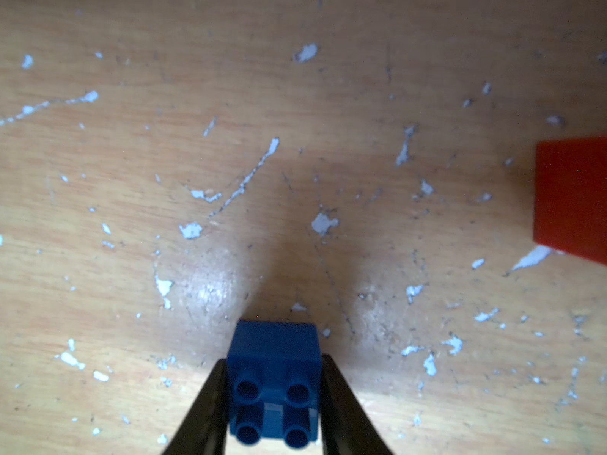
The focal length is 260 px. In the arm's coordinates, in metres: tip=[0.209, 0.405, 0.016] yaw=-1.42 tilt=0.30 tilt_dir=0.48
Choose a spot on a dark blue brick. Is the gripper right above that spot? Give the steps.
Dark blue brick: at (274, 377)
Spot straight below the gripper: (267, 371)
Error right in the image: about 0.003 m
Error up in the image: about 0.007 m (measured in the arm's xy plane; from this camera angle, the point appears below the landing spot)
Image right, in the arm's axes = (cos(yaw), sin(yaw)) = (cos(-1.42), sin(-1.42)) = (0.150, -0.989)
Image up, in the arm's axes = (-sin(yaw), cos(yaw)) = (0.989, 0.150)
Move = error right * image right + error up * image up = 0.003 * (0.150, -0.989) + 0.007 * (0.989, 0.150) = (0.007, -0.002) m
New position = tip + move = (0.209, 0.405) + (0.007, -0.002) = (0.216, 0.403) m
Distance to move = sqrt(0.007^2 + (-0.002)^2) = 0.007 m
Lined up (within 0.02 m)? 0.007 < 0.02, so yes
